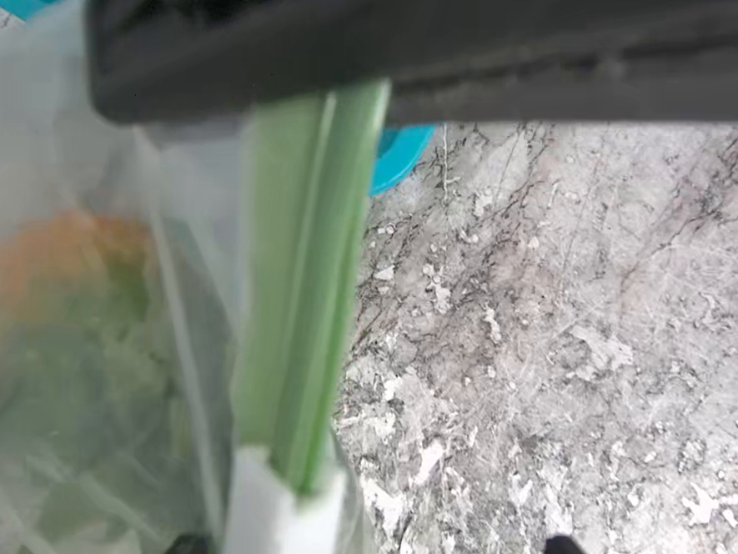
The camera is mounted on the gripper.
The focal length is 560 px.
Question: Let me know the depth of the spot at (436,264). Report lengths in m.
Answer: 0.330 m

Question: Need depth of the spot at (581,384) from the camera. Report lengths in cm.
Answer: 31.5 cm

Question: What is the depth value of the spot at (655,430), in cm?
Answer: 30.8 cm

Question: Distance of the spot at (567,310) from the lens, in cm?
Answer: 32.2 cm

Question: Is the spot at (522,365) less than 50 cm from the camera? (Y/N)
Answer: Y

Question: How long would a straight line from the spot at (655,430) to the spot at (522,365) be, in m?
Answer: 0.075 m

